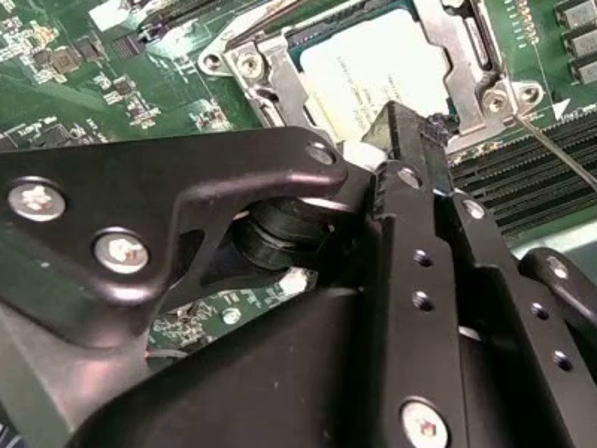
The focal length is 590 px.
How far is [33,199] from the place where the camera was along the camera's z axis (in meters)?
0.073

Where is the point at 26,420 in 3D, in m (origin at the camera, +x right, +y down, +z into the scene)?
(-0.030, 0.021, 0.070)

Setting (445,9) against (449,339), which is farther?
(445,9)

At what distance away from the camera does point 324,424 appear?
68mm

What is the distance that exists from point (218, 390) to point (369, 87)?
14.3 cm

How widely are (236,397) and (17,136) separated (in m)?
0.187

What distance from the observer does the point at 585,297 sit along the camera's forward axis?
107 millimetres

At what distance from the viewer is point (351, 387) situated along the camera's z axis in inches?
2.82

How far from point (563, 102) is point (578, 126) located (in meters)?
0.010

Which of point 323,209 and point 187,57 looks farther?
point 187,57

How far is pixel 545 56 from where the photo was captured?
18.8 cm

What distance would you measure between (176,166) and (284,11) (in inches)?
4.39

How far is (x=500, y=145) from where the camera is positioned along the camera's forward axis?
0.209m

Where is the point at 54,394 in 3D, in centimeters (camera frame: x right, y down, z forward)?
(-2.5, 1.8, 6.6)

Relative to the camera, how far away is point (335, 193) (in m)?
0.112

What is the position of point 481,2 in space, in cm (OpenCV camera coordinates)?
(5.6, -6.9, 17.3)

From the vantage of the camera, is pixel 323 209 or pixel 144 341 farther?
pixel 323 209

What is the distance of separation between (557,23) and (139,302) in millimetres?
168

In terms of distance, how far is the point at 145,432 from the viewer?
0.059 metres

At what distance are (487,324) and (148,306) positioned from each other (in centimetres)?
5.4

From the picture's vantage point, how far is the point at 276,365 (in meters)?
0.072

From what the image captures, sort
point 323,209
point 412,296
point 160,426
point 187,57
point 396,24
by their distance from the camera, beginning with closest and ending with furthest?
point 160,426 → point 412,296 → point 323,209 → point 396,24 → point 187,57

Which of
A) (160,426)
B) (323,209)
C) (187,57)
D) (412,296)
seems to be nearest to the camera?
(160,426)
